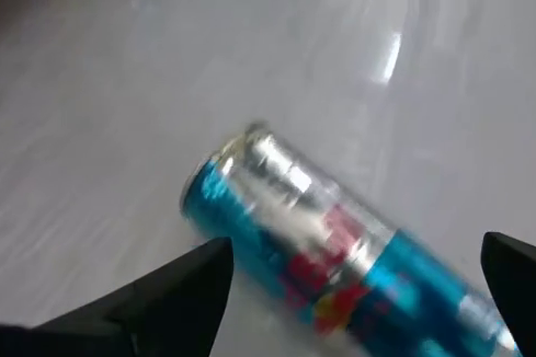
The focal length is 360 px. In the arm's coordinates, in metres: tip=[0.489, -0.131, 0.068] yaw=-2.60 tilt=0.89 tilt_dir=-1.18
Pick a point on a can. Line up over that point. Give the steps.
Can: at (343, 273)
Where the gripper would land: (343, 270)
Gap right in the image ≈ 0.000 m
Gap up in the image ≈ -0.001 m
Image right, in the arm's axes = (cos(yaw), sin(yaw)) = (cos(-2.60), sin(-2.60)) = (-0.857, -0.516)
Image up, in the arm's axes = (-sin(yaw), cos(yaw)) = (0.516, -0.857)
Move = gap right * image right + gap up * image up = 0.000 * (-0.857, -0.516) + (-0.001) * (0.516, -0.857) = (-0.001, 0.001) m
Goal = tip + move = (0.489, -0.131) + (-0.001, 0.001) = (0.488, -0.130) m
Length of the move = sqrt((-0.001)^2 + 0.001^2) = 0.001 m
Already lined up (within 0.02 m)? 0.001 < 0.02, so yes
